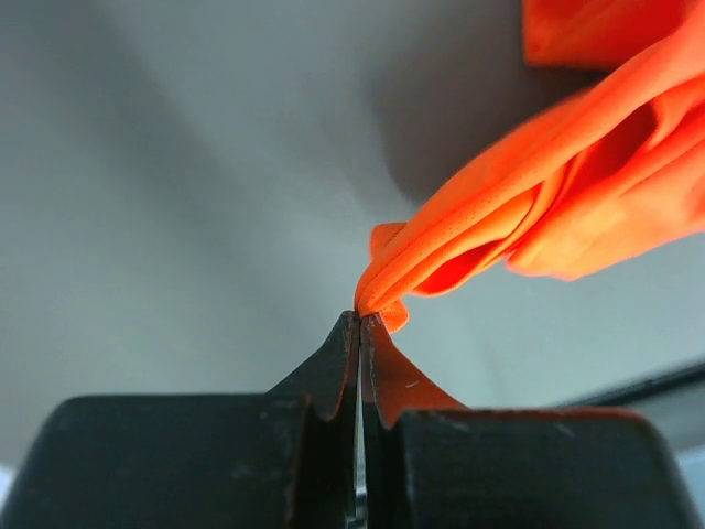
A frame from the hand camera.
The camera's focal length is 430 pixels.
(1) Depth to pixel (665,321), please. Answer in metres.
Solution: About 0.307 m.
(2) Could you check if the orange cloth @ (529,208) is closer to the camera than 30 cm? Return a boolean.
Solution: True
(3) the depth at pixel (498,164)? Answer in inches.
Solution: About 5.4 in.
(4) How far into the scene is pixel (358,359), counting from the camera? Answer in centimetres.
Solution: About 9.9 cm.
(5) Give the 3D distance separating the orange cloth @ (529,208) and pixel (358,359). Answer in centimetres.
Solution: About 10.0 cm.
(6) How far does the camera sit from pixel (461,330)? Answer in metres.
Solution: About 0.288 m.
